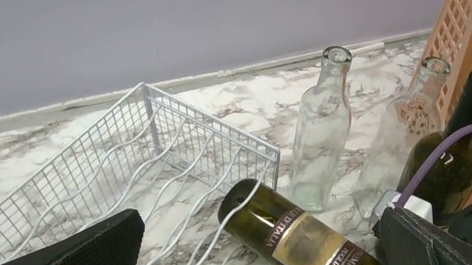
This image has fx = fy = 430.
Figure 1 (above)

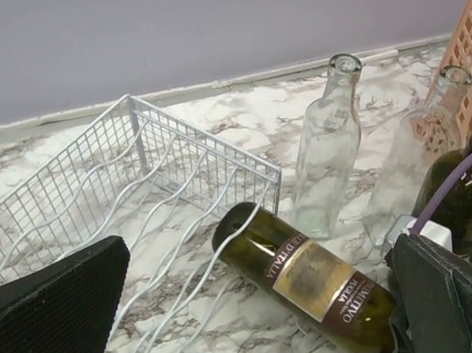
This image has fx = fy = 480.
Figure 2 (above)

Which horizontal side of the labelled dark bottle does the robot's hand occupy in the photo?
left
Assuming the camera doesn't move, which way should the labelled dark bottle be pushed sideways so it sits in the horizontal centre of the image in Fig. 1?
left
